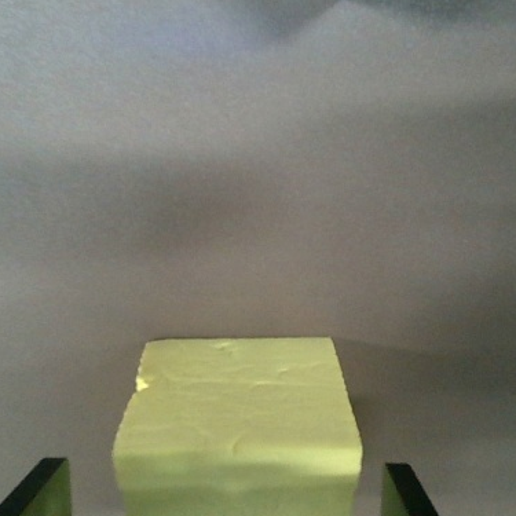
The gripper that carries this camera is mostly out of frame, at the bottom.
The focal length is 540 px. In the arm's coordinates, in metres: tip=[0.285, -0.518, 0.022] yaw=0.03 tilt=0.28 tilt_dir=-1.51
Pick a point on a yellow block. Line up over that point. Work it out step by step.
Yellow block: at (235, 464)
Spot straight below the gripper: (226, 491)
Gap right in the picture ≈ 0.004 m
Gap up in the picture ≈ 0.034 m
Picture right, in the arm's axes = (cos(yaw), sin(yaw)) = (cos(0.03), sin(0.03)) = (1.000, 0.030)
Picture up, in the arm's axes = (-sin(yaw), cos(yaw)) = (-0.030, 1.000)
Move = gap right × picture right + gap up × picture up = 0.004 × (1.000, 0.030) + 0.034 × (-0.030, 1.000) = (0.003, 0.034) m
New position = tip + move = (0.285, -0.518) + (0.003, 0.034) = (0.288, -0.484) m
Distance to move = √(0.003² + 0.034²) = 0.034 m
Lined up before the move (within 0.02 m)? 0.034 ≥ 0.02, so no
